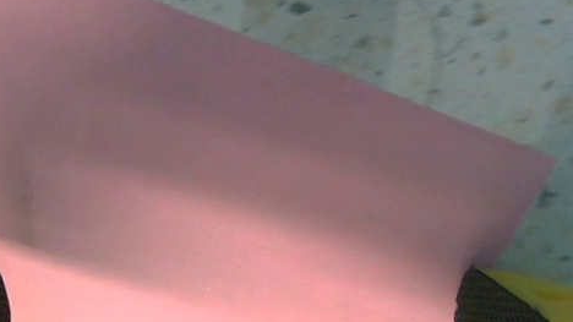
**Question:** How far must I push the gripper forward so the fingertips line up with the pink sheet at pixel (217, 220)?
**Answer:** Looks like 1 cm.

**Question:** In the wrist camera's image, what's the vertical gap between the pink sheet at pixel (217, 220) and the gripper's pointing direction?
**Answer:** Target offset 1 cm up.

